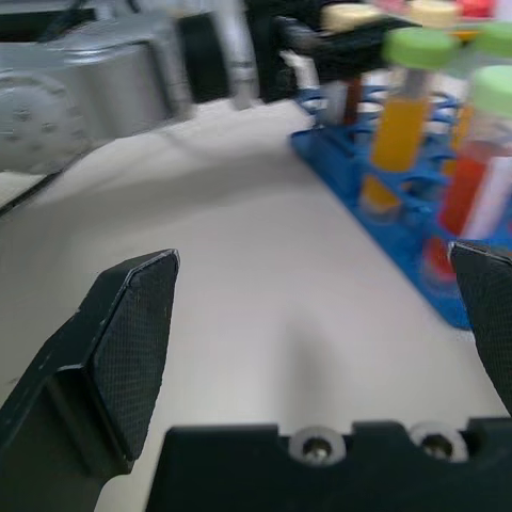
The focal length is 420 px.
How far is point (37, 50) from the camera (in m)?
0.207
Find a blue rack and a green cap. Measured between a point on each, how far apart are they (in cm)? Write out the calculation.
Blue rack: pixel (339, 159), depth ≈ 28.3 cm
Green cap: pixel (419, 48), depth ≈ 20.3 cm
Difference in the image plane ≈ 4.5 cm
Depth difference = 28.3 - 20.3 = 8.0 cm
Distance = √(difference in the image plane² + depth difference²) = √(4.5² + 8.0²) = 9.2 cm
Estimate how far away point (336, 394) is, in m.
0.179
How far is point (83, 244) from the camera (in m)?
0.249
